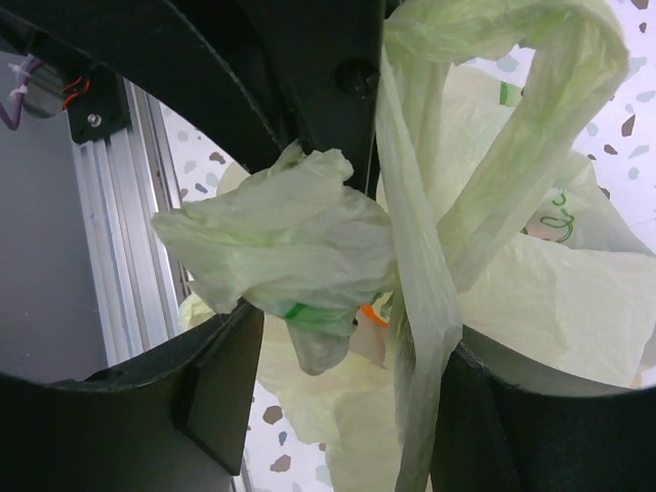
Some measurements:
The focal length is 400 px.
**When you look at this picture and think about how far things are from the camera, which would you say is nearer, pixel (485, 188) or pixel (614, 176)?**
Pixel (485, 188)

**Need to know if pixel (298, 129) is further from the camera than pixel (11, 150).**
No

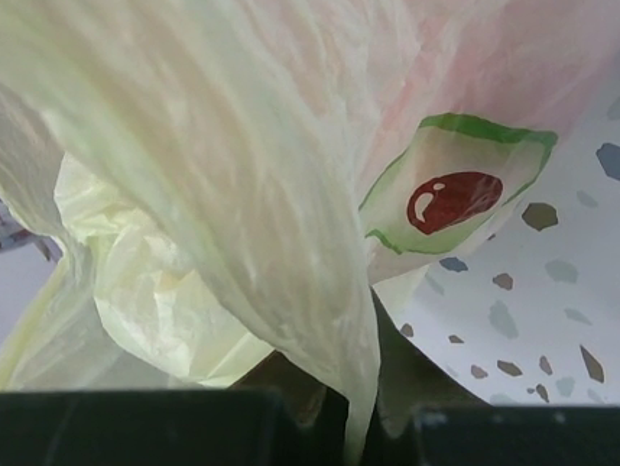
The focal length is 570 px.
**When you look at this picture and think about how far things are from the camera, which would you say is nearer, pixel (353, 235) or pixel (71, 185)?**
Pixel (353, 235)

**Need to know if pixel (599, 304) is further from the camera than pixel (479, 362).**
No

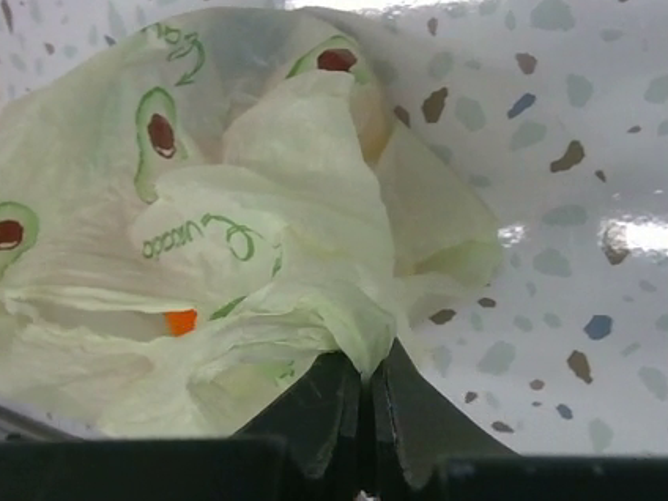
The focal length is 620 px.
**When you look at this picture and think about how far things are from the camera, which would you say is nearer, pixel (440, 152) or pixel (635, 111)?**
Pixel (635, 111)

